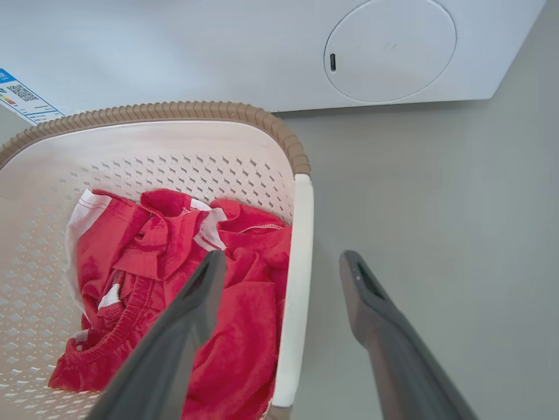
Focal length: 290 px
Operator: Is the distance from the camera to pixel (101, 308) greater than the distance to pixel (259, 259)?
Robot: yes
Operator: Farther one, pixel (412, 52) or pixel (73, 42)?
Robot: That would be pixel (73, 42).
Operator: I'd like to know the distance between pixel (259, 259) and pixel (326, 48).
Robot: ~0.177 m
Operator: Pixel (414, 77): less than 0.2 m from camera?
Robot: no
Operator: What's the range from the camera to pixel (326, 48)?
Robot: 0.245 m, roughly.
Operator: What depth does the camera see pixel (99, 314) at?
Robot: Its depth is about 0.251 m.
